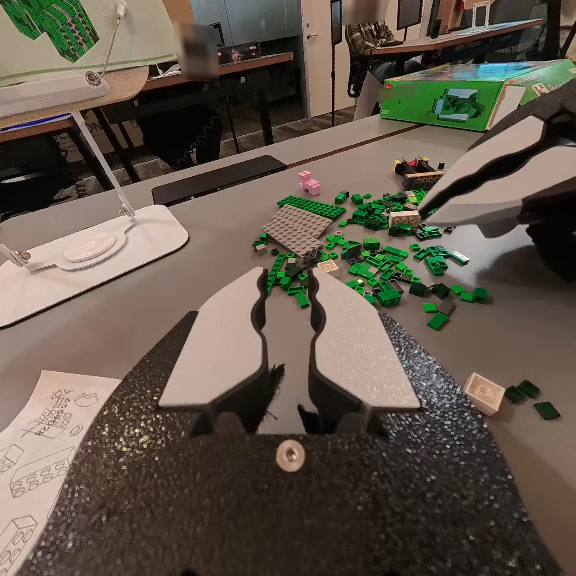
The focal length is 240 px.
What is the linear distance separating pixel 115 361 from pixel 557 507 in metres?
0.286

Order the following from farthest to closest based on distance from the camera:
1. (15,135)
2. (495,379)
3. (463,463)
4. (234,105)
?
(234,105) → (15,135) → (495,379) → (463,463)

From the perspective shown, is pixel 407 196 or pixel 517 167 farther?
pixel 407 196

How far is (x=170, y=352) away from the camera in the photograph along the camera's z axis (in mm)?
77

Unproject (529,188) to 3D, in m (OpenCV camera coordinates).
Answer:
(0.155, -0.064, 0.155)

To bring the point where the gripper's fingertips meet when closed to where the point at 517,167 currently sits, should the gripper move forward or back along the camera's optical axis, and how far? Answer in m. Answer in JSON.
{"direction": "forward", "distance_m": 0.036}

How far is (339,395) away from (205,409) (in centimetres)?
3.6

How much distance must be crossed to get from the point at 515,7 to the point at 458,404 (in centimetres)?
503.6

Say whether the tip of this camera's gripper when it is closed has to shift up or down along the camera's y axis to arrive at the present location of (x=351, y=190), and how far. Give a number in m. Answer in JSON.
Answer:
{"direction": "up", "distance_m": 0.138}

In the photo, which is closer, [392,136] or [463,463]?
[463,463]

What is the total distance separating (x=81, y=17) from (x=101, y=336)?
0.302 m

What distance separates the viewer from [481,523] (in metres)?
0.041

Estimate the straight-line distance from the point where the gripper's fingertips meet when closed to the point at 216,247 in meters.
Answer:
0.187

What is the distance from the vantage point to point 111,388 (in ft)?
0.550

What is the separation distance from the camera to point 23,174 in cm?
156.0

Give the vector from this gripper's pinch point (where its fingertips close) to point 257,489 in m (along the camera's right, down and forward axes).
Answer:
(-0.006, 0.047, -0.099)

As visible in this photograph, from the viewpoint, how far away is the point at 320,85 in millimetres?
3605

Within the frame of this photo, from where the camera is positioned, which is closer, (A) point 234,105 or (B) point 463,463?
(B) point 463,463

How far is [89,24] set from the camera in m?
0.234

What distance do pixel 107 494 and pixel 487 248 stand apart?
31.4cm

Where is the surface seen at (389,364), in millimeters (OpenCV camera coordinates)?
(31, 23, 74)

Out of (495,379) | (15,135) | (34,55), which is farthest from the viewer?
(15,135)

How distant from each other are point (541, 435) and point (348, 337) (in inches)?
5.58

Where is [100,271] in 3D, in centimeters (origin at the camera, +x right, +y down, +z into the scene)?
(-22.5, -2.0, 29.0)

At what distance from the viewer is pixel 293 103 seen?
384.0 cm

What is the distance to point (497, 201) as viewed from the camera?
0.536ft

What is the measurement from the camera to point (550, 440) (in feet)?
0.426
